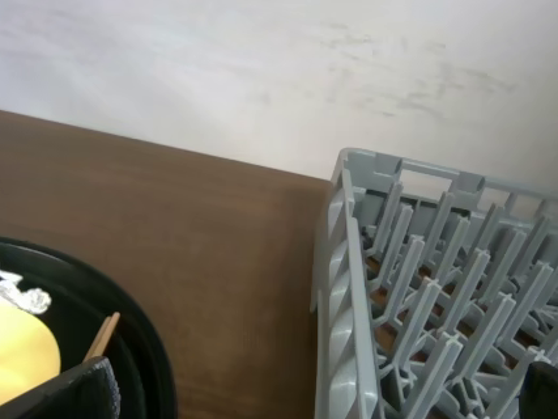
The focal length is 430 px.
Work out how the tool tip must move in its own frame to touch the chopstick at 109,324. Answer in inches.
left 5.8 inches, down 4.5 inches and forward 6.6 inches
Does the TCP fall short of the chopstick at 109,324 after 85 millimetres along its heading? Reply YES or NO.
YES
